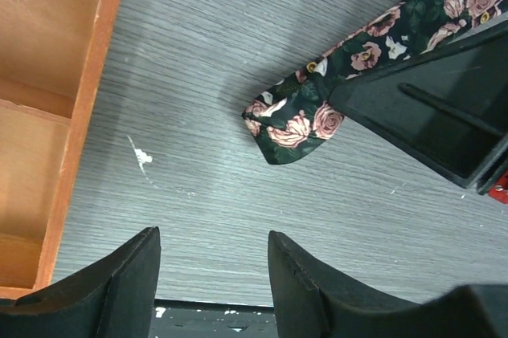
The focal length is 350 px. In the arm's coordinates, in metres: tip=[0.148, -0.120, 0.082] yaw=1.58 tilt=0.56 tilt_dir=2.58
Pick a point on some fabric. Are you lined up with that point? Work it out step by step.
Fabric: pixel (292, 120)
Where the gripper would land: (176, 180)
Offset right in the image ~ 0.061 m
Offset up in the image ~ 0.036 m
Image right, in the arm's axes = (cos(yaw), sin(yaw)) = (cos(1.58), sin(1.58)) = (-0.009, 1.000)
Image up, in the arm's axes = (-sin(yaw), cos(yaw)) = (-1.000, -0.009)
Move = offset right * image right + offset up * image up = 0.061 * (-0.009, 1.000) + 0.036 * (-1.000, -0.009) = (-0.037, 0.061) m
Target = tip + move = (0.148, -0.120) + (-0.037, 0.061) = (0.111, -0.059) m
Length of the move = sqrt((-0.037)**2 + 0.061**2) = 0.071 m
Lined up (within 0.02 m)? 0.071 >= 0.02, so no
